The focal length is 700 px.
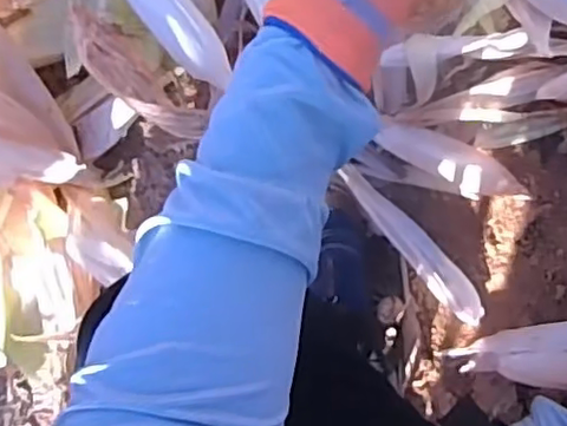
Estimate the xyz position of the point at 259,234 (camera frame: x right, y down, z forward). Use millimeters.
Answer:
(-10, 10, 327)

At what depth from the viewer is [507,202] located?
29.18 inches

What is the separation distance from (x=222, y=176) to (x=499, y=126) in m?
0.491

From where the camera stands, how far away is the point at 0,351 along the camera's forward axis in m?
0.840

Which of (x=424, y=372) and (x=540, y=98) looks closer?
(x=540, y=98)

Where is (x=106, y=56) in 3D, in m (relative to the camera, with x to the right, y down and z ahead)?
(-0.166, -0.152, 0.738)

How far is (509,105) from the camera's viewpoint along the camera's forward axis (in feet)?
2.387

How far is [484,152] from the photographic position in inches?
29.35

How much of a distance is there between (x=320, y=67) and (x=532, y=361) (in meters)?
0.517

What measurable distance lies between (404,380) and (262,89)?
1.772ft

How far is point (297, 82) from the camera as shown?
1.057 feet

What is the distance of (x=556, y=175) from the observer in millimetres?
720

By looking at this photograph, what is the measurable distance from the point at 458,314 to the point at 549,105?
249 mm

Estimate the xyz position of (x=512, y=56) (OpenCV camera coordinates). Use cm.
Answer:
(24.2, -16.7, 72.5)

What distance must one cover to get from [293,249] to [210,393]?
75 mm

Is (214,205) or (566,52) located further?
(566,52)

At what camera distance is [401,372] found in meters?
0.783

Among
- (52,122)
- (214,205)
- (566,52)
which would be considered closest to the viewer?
(214,205)

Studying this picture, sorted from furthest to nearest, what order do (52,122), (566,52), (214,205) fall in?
(52,122) → (566,52) → (214,205)

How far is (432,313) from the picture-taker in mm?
790

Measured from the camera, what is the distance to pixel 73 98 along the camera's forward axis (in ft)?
2.712

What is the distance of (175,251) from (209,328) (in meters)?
0.038
